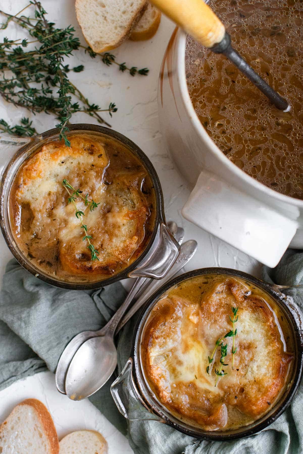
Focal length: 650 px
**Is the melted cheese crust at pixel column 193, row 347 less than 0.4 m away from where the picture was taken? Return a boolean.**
false

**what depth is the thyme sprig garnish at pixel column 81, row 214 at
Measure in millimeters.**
496

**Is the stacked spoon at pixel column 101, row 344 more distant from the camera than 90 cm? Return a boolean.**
false

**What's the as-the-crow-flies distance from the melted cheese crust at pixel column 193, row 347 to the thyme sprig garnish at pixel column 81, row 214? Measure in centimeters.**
14.0

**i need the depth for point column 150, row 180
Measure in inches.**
20.2

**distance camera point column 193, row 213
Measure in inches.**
18.6

